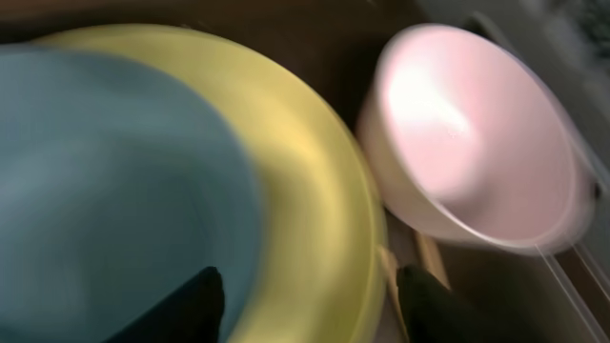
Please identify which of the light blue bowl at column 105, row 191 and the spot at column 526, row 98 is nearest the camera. The light blue bowl at column 105, row 191
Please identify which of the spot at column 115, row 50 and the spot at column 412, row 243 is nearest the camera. The spot at column 115, row 50
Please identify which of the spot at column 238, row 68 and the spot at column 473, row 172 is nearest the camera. The spot at column 238, row 68
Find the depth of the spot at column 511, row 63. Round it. Around 17 centimeters
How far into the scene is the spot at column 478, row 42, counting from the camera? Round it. Around 17 centimeters
